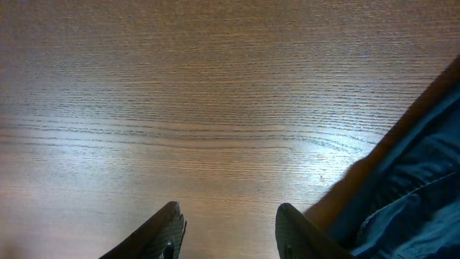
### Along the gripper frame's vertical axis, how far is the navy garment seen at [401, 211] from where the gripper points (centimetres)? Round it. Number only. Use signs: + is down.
8

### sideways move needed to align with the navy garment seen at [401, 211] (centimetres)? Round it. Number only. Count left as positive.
-15

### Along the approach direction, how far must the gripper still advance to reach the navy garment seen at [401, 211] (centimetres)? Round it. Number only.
9

